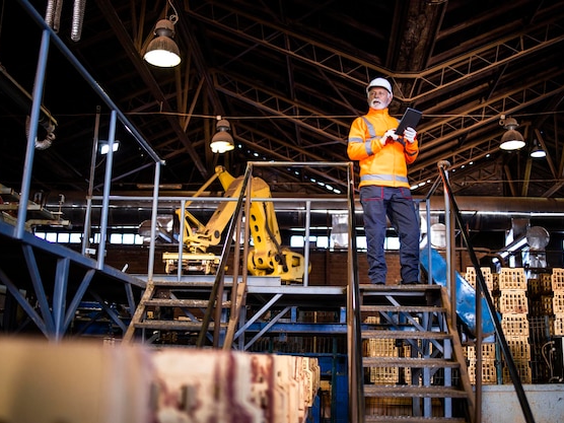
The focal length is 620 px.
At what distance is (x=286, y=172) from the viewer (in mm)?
21328

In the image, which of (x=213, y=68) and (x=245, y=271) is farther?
(x=213, y=68)

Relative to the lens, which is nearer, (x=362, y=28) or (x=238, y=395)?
(x=238, y=395)

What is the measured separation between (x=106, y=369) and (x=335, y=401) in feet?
31.8

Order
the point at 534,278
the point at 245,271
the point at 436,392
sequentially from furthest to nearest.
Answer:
1. the point at 534,278
2. the point at 245,271
3. the point at 436,392

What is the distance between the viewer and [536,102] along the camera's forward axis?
16.1 meters

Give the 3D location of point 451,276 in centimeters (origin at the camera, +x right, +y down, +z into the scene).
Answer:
(167, 64, 606)

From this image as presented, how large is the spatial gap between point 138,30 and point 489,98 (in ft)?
28.4

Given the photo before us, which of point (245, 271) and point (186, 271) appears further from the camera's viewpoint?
point (186, 271)

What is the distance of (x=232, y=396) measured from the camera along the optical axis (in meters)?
1.11

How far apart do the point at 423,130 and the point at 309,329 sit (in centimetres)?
830

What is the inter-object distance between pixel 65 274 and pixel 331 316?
46.0 ft

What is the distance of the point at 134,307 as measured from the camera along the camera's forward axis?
6.79 m

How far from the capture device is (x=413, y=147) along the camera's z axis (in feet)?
22.4

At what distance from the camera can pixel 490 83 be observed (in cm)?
1440

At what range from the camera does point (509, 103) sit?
1587 cm

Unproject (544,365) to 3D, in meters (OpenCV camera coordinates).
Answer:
(5.32, 3.13, 12.48)

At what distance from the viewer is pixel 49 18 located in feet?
22.0

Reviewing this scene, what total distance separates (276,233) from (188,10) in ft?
15.5

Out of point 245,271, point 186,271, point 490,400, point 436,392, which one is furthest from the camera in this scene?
point 186,271

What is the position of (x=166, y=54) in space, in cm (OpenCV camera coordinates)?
(-174, -237, 932)

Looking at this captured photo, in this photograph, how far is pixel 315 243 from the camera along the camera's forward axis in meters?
21.6

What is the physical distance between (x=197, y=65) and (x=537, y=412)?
32.0ft
